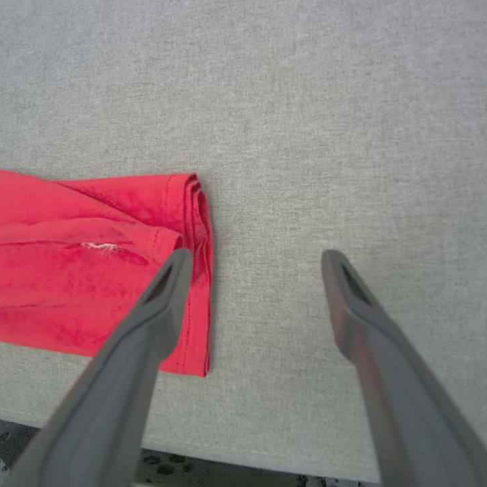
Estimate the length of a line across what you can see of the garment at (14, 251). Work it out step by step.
Real span ≈ 12.2 cm
Opposite edges: (11, 342), (17, 174)
Span in the image = √((17 − 11)² + (342 − 174)²) = 168 px
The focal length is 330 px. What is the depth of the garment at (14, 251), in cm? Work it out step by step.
Distance from the camera = focal length × real span ÷ span in the image = 330 × 12.2 ÷ 168 = 24.0 cm
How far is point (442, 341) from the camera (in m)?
0.174
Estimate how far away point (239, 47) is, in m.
0.225
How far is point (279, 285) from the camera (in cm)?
19.7
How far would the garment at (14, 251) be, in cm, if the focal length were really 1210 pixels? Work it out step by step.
Distance from the camera = focal length × real span ÷ span in the image = 1210 × 12.2 ÷ 168 = 87.9 cm
